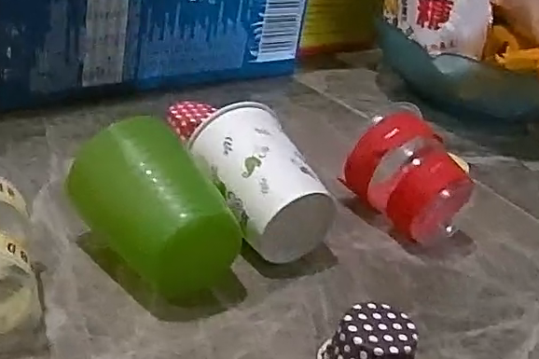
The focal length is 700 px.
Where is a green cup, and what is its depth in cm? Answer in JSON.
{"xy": [135, 184], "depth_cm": 34.7}
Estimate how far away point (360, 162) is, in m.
0.432
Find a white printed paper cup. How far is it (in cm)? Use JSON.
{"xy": [265, 180], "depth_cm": 37.9}
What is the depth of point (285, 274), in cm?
39.2
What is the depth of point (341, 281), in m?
0.391
